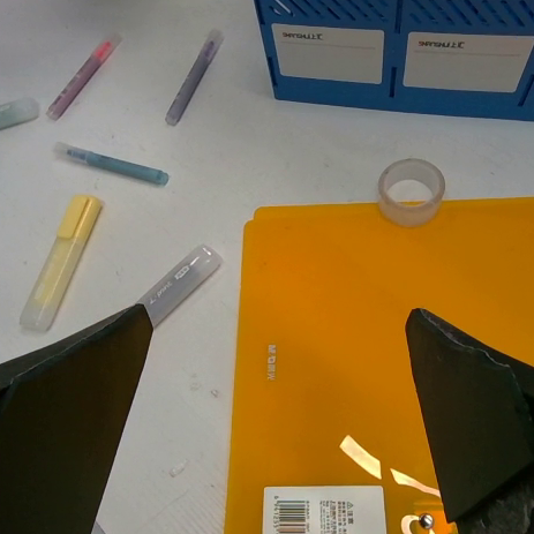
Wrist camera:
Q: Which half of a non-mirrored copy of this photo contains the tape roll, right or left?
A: right
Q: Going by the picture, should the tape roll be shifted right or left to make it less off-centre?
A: left
